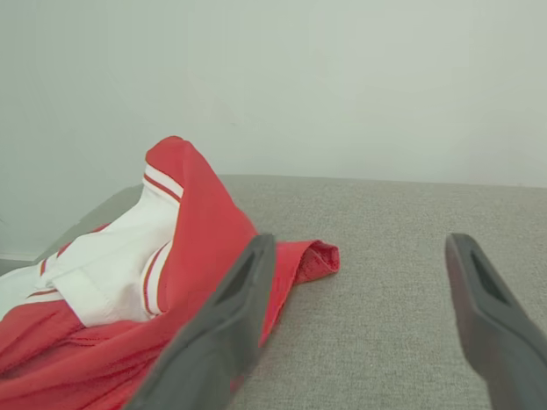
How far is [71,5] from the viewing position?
61.3 cm

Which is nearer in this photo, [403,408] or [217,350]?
[217,350]

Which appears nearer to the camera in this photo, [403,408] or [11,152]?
[403,408]

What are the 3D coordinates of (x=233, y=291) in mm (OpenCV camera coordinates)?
(-8, 17, 89)

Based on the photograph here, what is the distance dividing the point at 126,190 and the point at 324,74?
287mm

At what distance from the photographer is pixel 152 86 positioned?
643mm

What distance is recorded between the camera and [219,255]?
0.26 meters

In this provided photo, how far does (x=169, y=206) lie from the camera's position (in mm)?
335

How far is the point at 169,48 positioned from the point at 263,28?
134 mm

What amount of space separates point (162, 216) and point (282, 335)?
0.421 feet

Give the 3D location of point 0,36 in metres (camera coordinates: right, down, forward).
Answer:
(-0.376, -0.235, 0.658)

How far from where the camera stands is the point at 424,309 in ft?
0.88

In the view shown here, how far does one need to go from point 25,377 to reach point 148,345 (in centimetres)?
5.6

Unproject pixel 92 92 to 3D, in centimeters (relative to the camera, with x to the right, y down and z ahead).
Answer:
(-25.7, -16.2, 66.8)

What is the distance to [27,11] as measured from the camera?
63.2 centimetres

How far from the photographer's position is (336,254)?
312 millimetres

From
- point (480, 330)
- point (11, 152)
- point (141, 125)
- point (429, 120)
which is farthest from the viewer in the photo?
point (11, 152)

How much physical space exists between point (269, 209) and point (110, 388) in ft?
0.70

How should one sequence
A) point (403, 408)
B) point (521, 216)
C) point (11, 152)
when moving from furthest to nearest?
point (11, 152) > point (521, 216) > point (403, 408)

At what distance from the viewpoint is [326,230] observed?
0.36 metres

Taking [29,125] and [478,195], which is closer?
[478,195]

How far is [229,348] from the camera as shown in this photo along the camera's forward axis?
0.266 ft

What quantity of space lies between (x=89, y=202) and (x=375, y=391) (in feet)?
2.15
